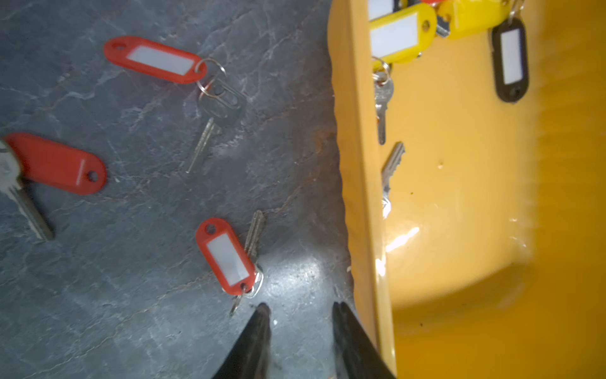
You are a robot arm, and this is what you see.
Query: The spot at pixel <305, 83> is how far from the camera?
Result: 12.8 centimetres.
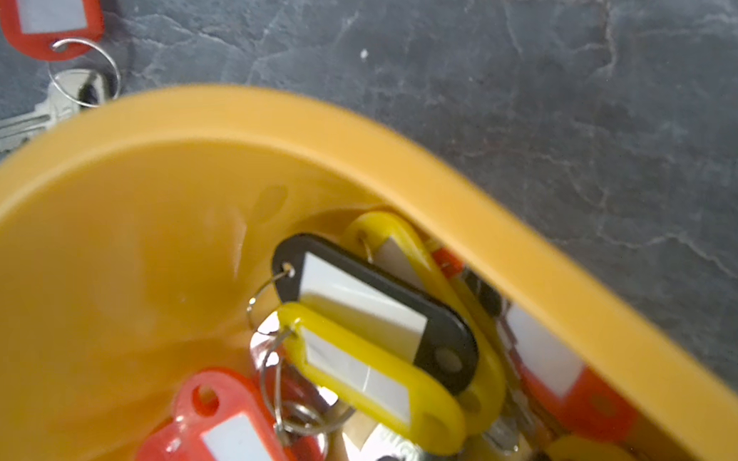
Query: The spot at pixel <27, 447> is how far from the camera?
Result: 10.5 centimetres.
